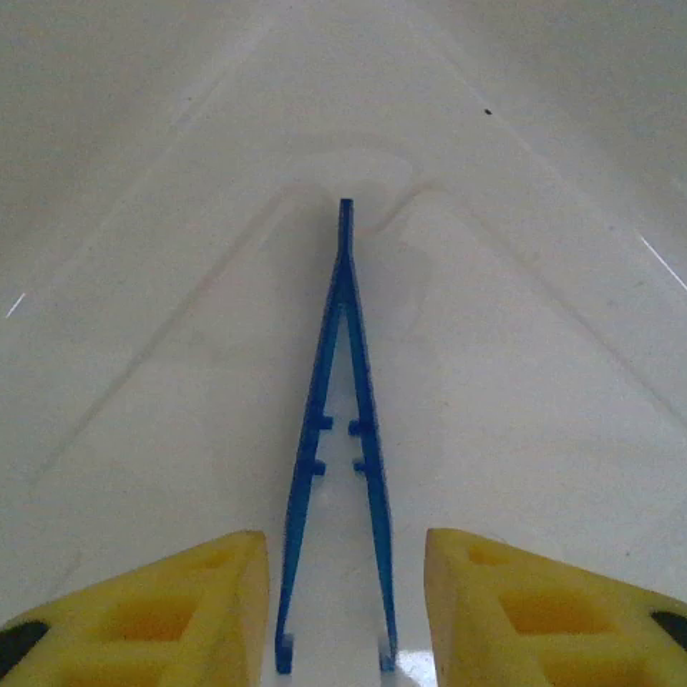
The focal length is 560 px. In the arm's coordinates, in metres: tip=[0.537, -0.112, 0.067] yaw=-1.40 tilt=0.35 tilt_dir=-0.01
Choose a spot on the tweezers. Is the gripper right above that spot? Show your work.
Tweezers: at (369, 428)
Where the gripper would land: (333, 479)
Gap right in the image ≈ 0.008 m
Gap up in the image ≈ 0.013 m
Image right, in the arm's axes = (cos(yaw), sin(yaw)) = (cos(-1.40), sin(-1.40)) = (0.170, -0.985)
Image up, in the arm's axes = (-sin(yaw), cos(yaw)) = (0.985, 0.170)
Move = gap right × image right + gap up × image up = 0.008 × (0.170, -0.985) + 0.013 × (0.985, 0.170) = (0.014, -0.006) m
Target = tip + move = (0.537, -0.112) + (0.014, -0.006) = (0.551, -0.118) m
Length of the move = √(0.014² + (-0.006)²) = 0.015 m
Lined up (within 0.02 m)? 0.015 < 0.02, so yes
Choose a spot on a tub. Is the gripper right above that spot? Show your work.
Tub: at (578, 430)
Where the gripper would land: (333, 479)
Gap right in the image ≈ 0.058 m
Gap up in the image ≈ 0.010 m
Image right, in the arm's axes = (cos(yaw), sin(yaw)) = (cos(-1.40), sin(-1.40)) = (0.170, -0.985)
Image up, in the arm's axes = (-sin(yaw), cos(yaw)) = (0.985, 0.170)
Move = gap right × image right + gap up × image up = 0.058 × (0.170, -0.985) + 0.010 × (0.985, 0.170) = (0.020, -0.055) m
Target = tip + move = (0.537, -0.112) + (0.020, -0.055) = (0.557, -0.167) m
Length of the move = √(0.020² + (-0.055)²) = 0.059 m
Lined up (within 0.02 m)? 0.059 ≥ 0.02, so no
